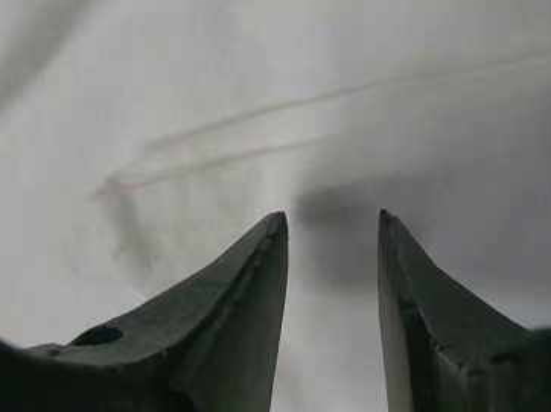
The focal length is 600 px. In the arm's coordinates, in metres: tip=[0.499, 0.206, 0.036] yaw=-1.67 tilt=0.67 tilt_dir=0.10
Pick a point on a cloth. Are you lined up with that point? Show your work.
Cloth: pixel (519, 22)
Spot straight below the gripper: (343, 207)
Error right in the image ≈ 0.045 m
Error up in the image ≈ 0.051 m
Image right, in the arm's axes = (cos(yaw), sin(yaw)) = (cos(-1.67), sin(-1.67)) = (-0.099, -0.995)
Image up, in the arm's axes = (-sin(yaw), cos(yaw)) = (0.995, -0.099)
Move = error right × image right + error up × image up = 0.045 × (-0.099, -0.995) + 0.051 × (0.995, -0.099) = (0.046, -0.050) m
Target = tip + move = (0.499, 0.206) + (0.046, -0.050) = (0.545, 0.156) m
Distance to move = √(0.046² + (-0.050)²) = 0.068 m
Lined up (within 0.02 m)? 0.068 ≥ 0.02, so no
